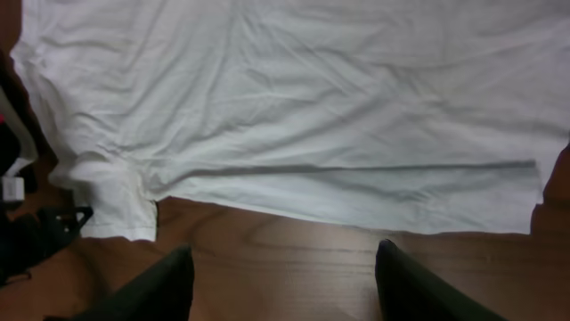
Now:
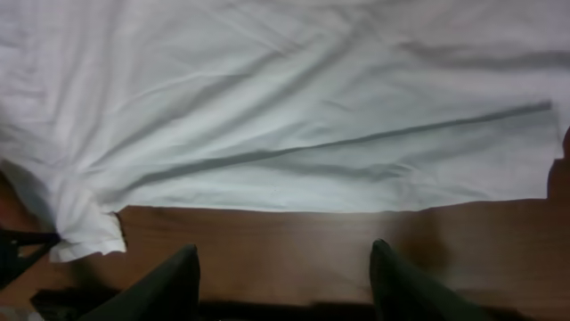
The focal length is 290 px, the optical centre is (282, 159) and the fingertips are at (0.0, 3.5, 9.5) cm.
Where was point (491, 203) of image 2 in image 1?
[486, 234]
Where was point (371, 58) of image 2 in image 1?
[410, 107]
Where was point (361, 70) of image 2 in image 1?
[400, 115]
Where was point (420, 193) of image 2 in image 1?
[433, 219]
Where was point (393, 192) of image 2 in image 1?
[412, 214]
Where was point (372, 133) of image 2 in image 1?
[401, 164]
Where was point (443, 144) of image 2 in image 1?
[455, 181]
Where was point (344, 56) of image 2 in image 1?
[389, 102]
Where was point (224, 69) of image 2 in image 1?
[293, 94]
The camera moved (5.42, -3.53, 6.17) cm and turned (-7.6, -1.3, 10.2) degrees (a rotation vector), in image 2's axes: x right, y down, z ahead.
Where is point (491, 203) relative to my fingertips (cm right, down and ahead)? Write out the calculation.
Match in image 1: (486, 234)
Lens distortion: small
With the camera's turn undone = (486, 234) rotated by (7.6, 1.3, -10.2) degrees = (499, 158)
Shift in y = 158 − 203 = -45 px
Pixels from centre = 158 − 159 = -1 px
Depth = (focal length × move down − pixels from centre × move ahead) ÷ shift = (290 × (-3.53) − (-1) × 6.17) ÷ (-45) = (-1023.7 − (-6.17)) ÷ (-45) = -1017.53 ÷ (-45) = 22.6 cm
Right of the camera ≈ 16.5 cm
Down from the camera ≈ 3.4 cm
From the fingertips = (right, down, depth) − fingertips = (16.5, 3.4, 22.6) − (0.0, 3.5, 9.5) = (16.5, -0.1, 13.1) cm
Is that point where the fingertips would close? no
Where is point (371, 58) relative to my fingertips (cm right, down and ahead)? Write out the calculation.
Match in image 1: (410, 107)
Lens distortion: small
With the camera's turn undone = (410, 107) rotated by (7.6, 1.3, -10.2) degrees = (408, 42)
Shift in x = 408 − 371 = 37 px
Pixels from centre = 408 − 282 = 126 px
Depth = (focal length × move right − pixels from centre × move ahead) ÷ shift = (290 × 5.42 − 126 × 6.17) ÷ 37 = (1571.8 − 777.42) ÷ 37 = 794.38 ÷ 37 = 21.5 cm
Right of the camera = (x − centre x) × depth ÷ focal length = (371 − 282) × 21.5 ÷ 290 = 6.6 cm
Down from the camera = (y − centre y) × depth ÷ focal length = (58 − 159) × 21.5 ÷ 290 = -7.5 cm
From the fingertips = (right, down, depth) − fingertips = (6.6, -7.5, 21.5) − (0.0, 3.5, 9.5) = (6.6, -11.0, 12.0) cm
Is that point where the fingertips would close? no
